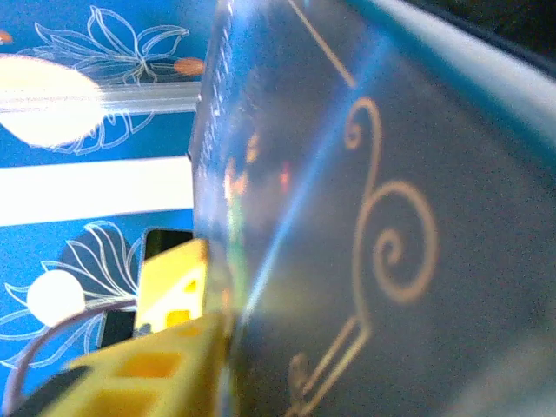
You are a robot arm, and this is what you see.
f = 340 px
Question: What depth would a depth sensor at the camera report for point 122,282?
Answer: 671 millimetres

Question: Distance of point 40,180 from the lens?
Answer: 667 millimetres

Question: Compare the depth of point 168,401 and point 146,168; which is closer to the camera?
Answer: point 168,401

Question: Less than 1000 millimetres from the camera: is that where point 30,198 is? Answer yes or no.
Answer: yes

